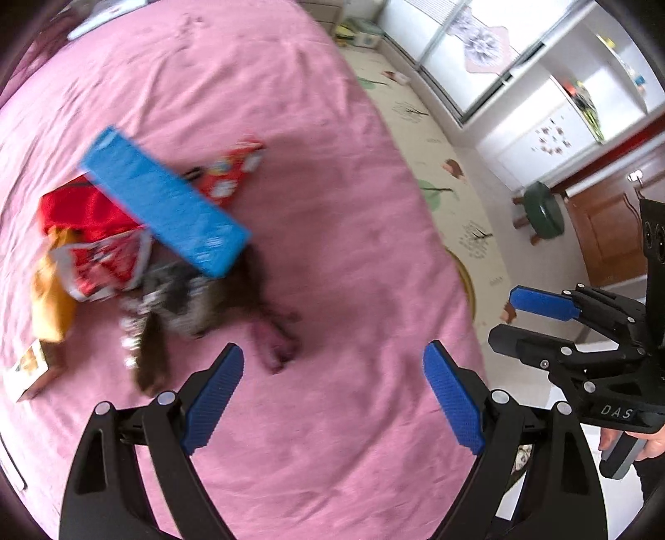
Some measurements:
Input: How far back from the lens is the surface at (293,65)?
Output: 31 centimetres
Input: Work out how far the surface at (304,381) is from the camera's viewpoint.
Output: 22 centimetres
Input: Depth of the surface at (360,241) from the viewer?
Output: 27 centimetres
